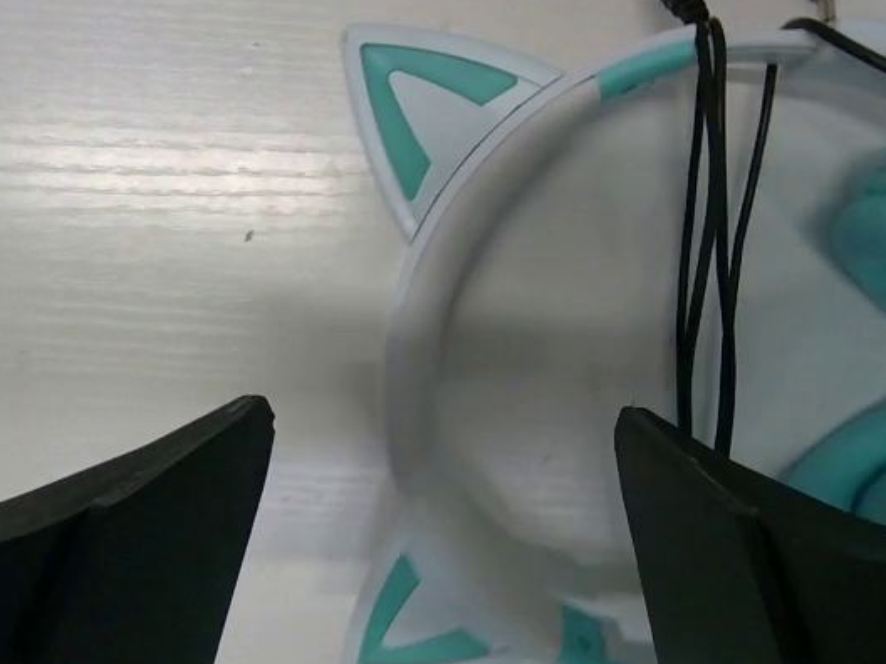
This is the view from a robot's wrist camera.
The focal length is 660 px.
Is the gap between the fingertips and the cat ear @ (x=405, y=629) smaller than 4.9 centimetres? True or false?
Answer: false
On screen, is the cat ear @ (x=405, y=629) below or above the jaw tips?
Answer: below
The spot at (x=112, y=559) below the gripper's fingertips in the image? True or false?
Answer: true
